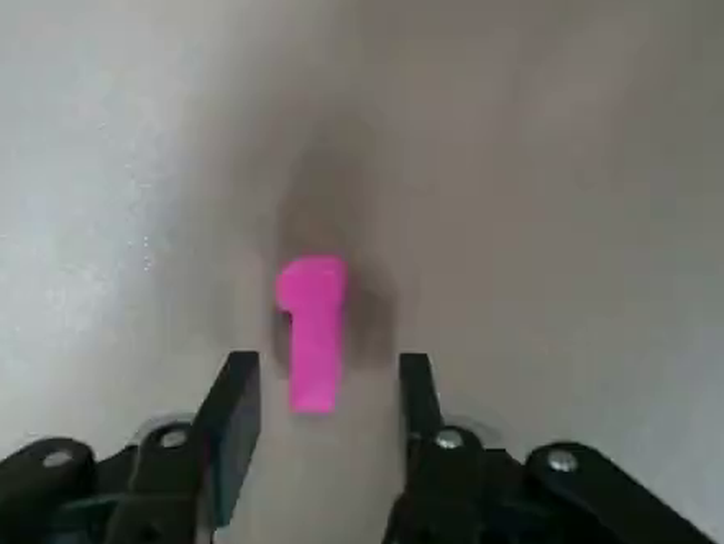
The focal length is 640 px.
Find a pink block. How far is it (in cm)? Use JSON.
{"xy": [312, 283], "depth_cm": 15.5}
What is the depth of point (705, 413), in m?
0.17
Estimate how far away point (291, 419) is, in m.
0.17
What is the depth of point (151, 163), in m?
0.16
